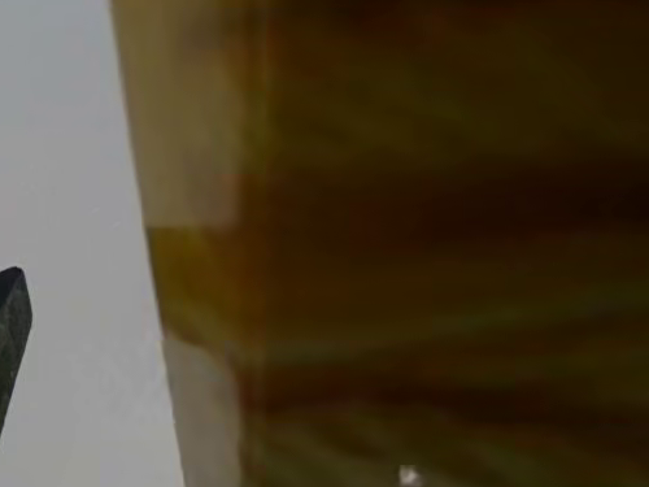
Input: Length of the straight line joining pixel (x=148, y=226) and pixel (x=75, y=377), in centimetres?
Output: It comes to 6.5 centimetres.
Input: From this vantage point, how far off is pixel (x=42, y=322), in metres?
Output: Pixel (x=42, y=322) sits about 0.254 metres away.
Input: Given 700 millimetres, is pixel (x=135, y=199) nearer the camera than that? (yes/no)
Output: yes
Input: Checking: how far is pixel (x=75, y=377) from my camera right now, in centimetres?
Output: Close to 24.3 centimetres.
